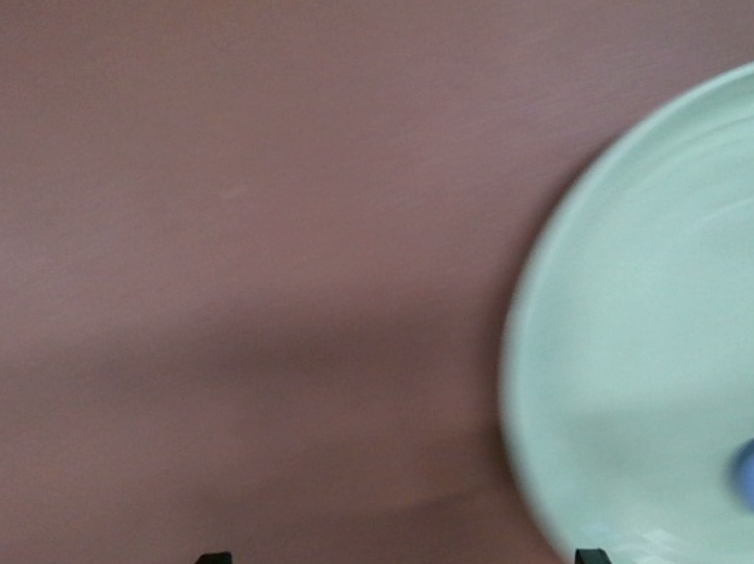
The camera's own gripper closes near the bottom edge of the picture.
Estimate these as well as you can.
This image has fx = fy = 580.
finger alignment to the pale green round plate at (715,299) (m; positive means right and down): [+0.107, -0.073]
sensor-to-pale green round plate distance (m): 0.201
